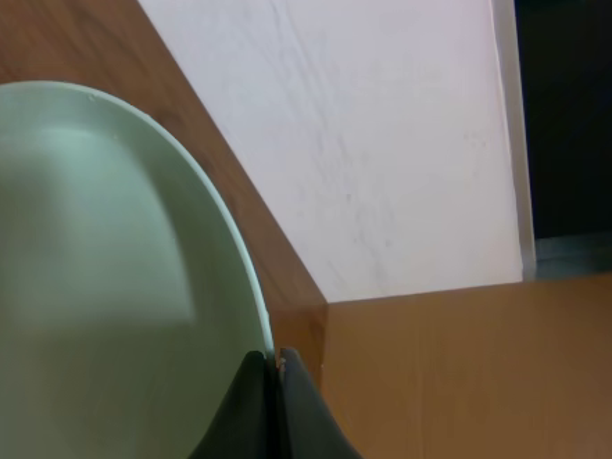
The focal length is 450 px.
Query: Determine whether point (318, 207) is positioned at a distance of less than 1 m from the camera.
A) No
B) Yes
Result: B)
Query: How far is point (142, 305) from point (580, 433)?
A) 0.71 m
B) 0.23 m
C) 0.41 m
Result: A)
Query: which is deeper point (7, 447) or point (580, 433)
A) point (580, 433)
B) point (7, 447)
Result: A)
Query: camera to point (61, 375) distance pls
A) 0.02 m
B) 0.07 m
C) 0.13 m
D) 0.04 m
Result: C)
Query: Is point (493, 71) nearer to the camera than point (405, 431), or the other way round?
A) point (493, 71)
B) point (405, 431)
Result: A)
